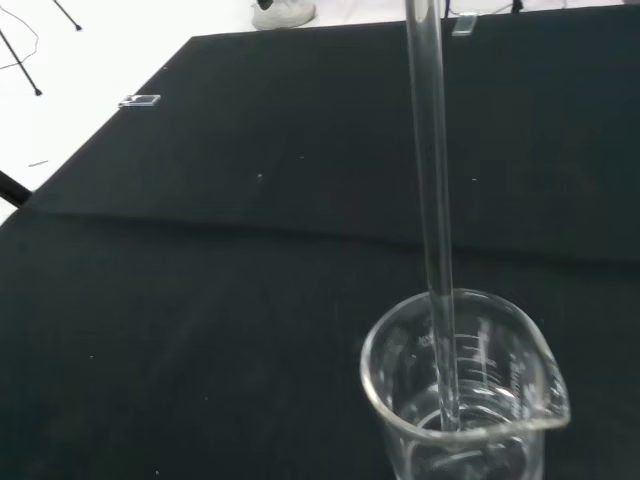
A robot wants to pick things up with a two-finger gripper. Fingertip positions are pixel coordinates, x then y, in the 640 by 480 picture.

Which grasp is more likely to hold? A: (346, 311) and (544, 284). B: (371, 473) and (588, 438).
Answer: B

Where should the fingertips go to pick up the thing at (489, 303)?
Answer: [[349, 409], [581, 389]]

